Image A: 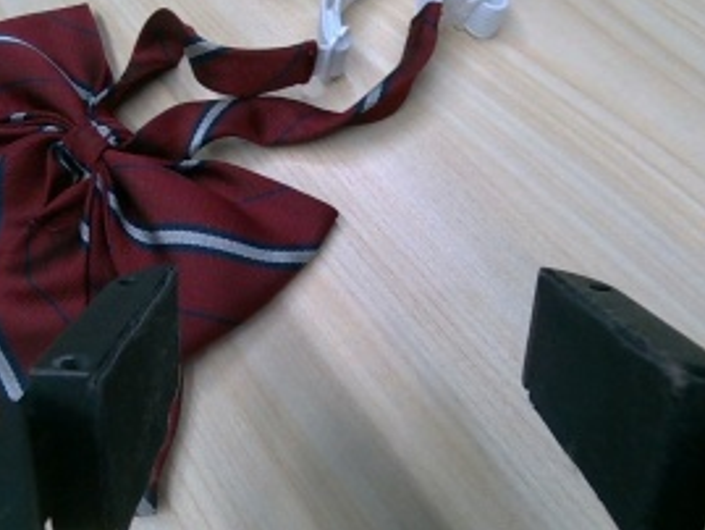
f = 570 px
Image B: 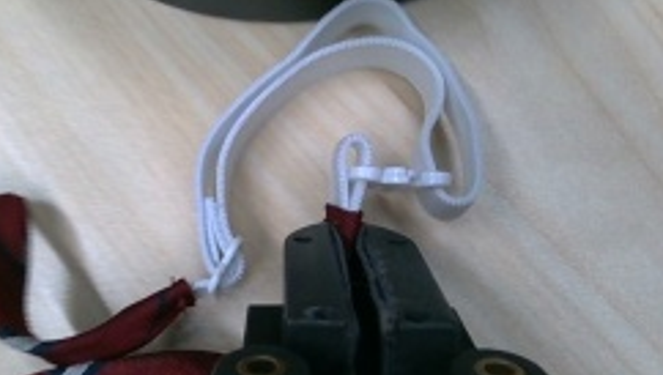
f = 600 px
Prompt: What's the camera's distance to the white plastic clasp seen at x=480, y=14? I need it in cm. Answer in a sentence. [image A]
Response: Seen from the camera, the white plastic clasp seen at x=480, y=14 lies at a depth of 17.5 cm.

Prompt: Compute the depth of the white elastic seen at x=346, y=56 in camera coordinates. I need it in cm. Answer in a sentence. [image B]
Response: The estimated depth of the white elastic seen at x=346, y=56 from the camera is 12.2 cm.

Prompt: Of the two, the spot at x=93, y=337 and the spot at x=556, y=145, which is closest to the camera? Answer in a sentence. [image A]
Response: In the depth comparison of the spot at x=93, y=337 and the spot at x=556, y=145, the closer one is the spot at x=93, y=337.

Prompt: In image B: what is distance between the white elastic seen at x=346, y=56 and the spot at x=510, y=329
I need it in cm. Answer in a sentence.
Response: The segment joining the white elastic seen at x=346, y=56 and the spot at x=510, y=329 has a length of 6.3 cm.

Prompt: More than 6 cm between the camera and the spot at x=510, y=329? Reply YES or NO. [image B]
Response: YES

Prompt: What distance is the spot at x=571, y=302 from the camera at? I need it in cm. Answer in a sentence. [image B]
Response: The distance from the camera to the spot at x=571, y=302 is 11.7 cm.

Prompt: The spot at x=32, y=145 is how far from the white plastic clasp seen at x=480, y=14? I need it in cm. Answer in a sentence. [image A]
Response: Going straight from the white plastic clasp seen at x=480, y=14 to the spot at x=32, y=145 covers 13.7 cm.

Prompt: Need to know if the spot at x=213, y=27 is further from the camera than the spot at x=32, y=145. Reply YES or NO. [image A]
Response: YES

